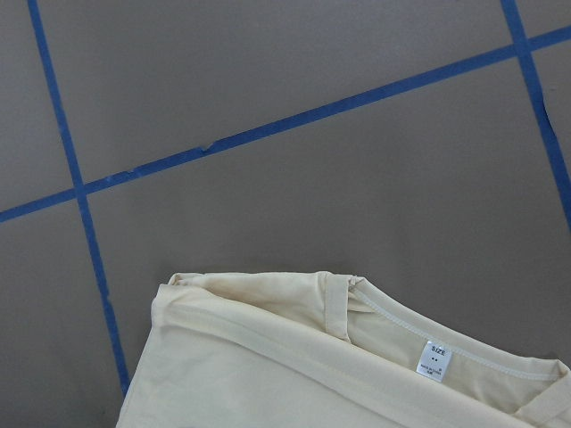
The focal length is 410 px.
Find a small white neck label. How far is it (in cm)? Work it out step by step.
Location: (434, 358)
Opposite edges: (428, 376), (440, 345)
Size in pixels = sqrt((440 - 428)^2 + (376 - 345)^2) = 33 px
Actual size ≈ 2.7 cm
Depth = focal length * actual size / size in pixels = 410 * 2.7 / 33 = 33.5 cm
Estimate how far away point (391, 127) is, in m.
0.333
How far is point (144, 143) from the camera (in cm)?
37.2
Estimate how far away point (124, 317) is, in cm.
37.6
